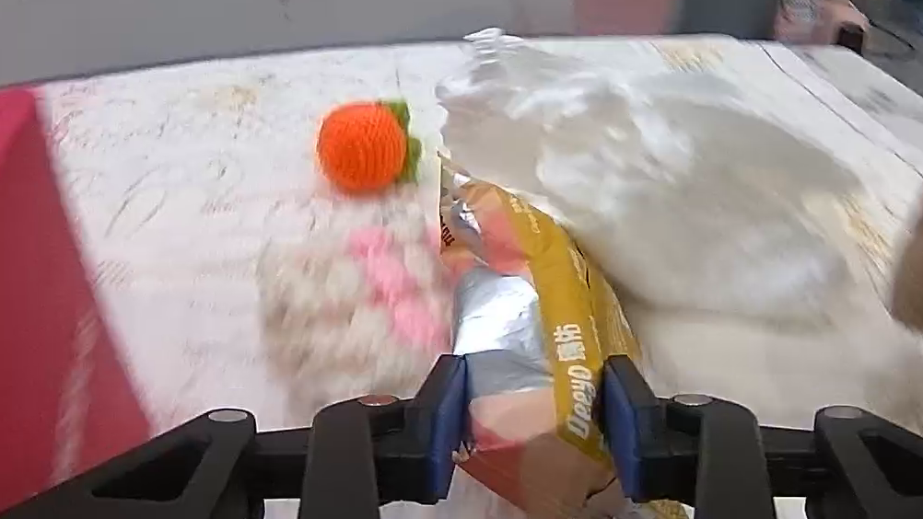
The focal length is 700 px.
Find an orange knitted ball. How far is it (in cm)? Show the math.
Location: (362, 140)
Edge pixels: (362, 103), (362, 192)
Size in the image = 192 - 103 = 89 px
Physical size ~ 4.1 cm
Distance = focal length * physical size / size in the image = 700 * 4.1 / 89 = 32.2 cm
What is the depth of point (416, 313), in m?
0.206
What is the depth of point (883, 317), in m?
0.258
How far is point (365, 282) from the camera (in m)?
0.214
